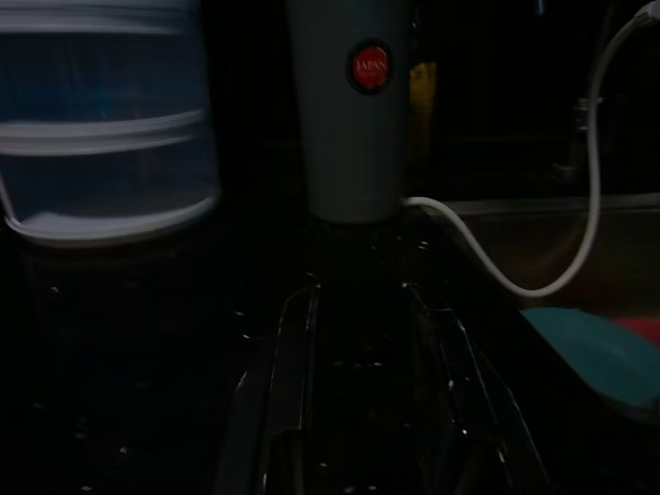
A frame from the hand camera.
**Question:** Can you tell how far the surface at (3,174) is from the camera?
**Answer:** Around 396 mm

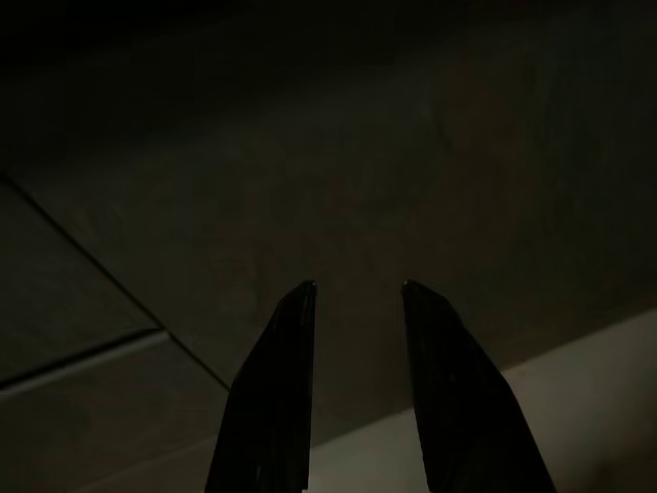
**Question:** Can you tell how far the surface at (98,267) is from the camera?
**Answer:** Around 229 mm

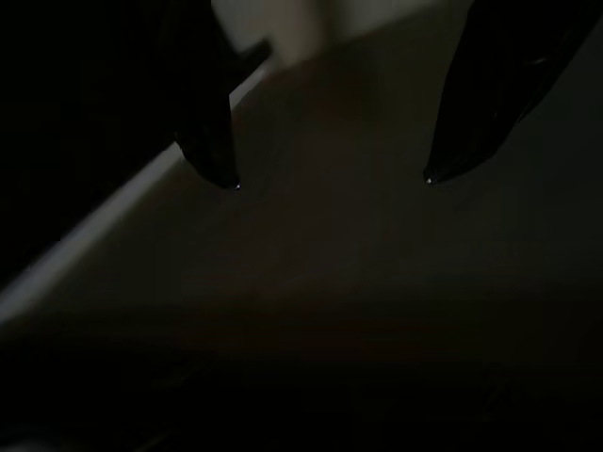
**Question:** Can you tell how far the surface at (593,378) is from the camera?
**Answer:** Around 90 mm

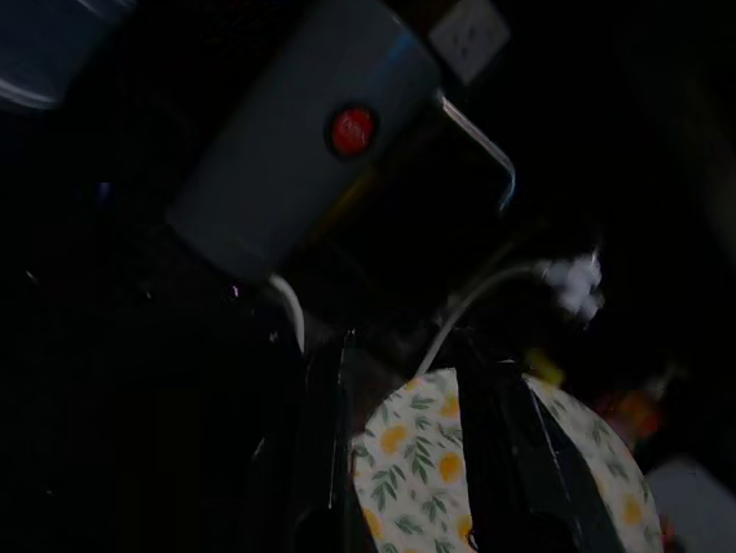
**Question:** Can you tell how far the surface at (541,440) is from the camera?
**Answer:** Around 73 mm

